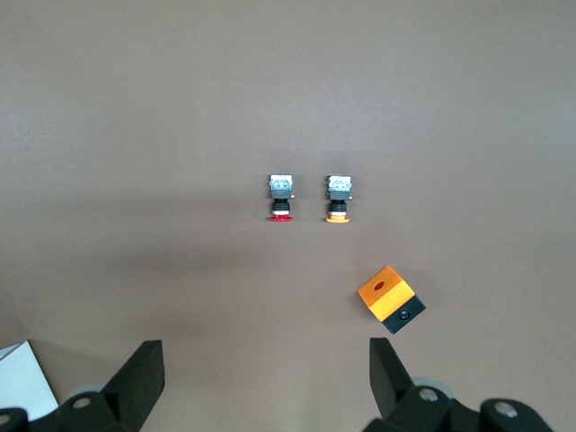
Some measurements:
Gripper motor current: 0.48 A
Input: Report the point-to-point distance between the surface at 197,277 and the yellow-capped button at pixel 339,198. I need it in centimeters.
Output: roughly 28.0 cm
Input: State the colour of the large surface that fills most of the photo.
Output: Greyish beige
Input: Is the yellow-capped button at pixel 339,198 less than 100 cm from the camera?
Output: yes
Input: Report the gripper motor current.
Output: The gripper motor current is 0.48 A.
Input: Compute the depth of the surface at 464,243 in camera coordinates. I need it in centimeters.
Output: roughly 62.2 cm
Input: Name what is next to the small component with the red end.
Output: A similar small component with a yellow end is next to it.
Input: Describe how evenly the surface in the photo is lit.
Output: The surface is lit unevenly, with soft shadows and brighter patches across it.
